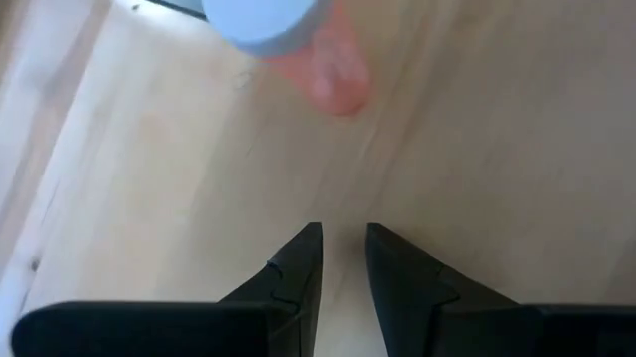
- I'd like the distance from the camera to the point at (x=48, y=55).
- The depth is 16.3 centimetres.
- Depth of the point at (x=199, y=91) minus depth of the point at (x=347, y=313)?
- 2.5 centimetres behind.
- Compared with the point at (x=418, y=299), is the point at (x=110, y=113) farther from the camera? Return a boolean.
- true
- How much more depth does the point at (x=60, y=231) have than the point at (x=360, y=171)?
- The point at (x=60, y=231) is farther by 4.3 centimetres.
